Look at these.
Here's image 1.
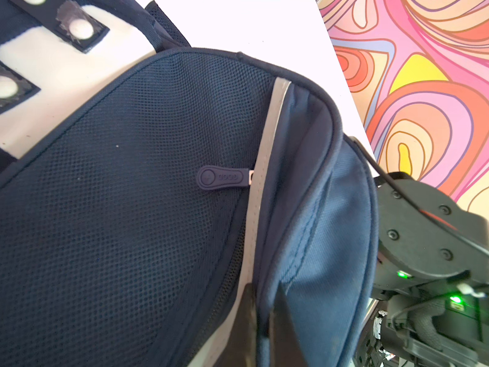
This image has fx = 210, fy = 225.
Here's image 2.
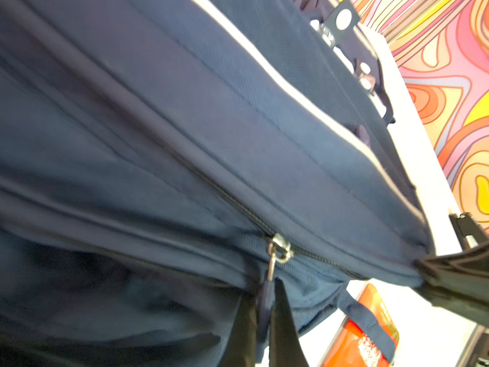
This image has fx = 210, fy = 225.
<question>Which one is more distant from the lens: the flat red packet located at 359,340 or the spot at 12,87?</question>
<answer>flat red packet located at 359,340</answer>
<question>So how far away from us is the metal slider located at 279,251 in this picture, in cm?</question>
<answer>8.6</answer>
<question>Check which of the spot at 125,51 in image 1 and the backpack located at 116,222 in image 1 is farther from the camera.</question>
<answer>spot at 125,51 in image 1</answer>
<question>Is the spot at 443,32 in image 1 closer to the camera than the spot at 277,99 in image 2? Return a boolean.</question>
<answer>false</answer>
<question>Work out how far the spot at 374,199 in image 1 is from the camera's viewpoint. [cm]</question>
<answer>10.1</answer>
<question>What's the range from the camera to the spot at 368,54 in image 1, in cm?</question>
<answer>55.2</answer>
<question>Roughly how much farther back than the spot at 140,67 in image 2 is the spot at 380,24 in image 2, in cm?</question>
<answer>55.8</answer>
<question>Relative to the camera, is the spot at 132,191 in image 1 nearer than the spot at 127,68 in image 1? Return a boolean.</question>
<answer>true</answer>
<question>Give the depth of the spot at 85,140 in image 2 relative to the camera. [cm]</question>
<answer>6.7</answer>
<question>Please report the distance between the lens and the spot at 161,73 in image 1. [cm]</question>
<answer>15.3</answer>
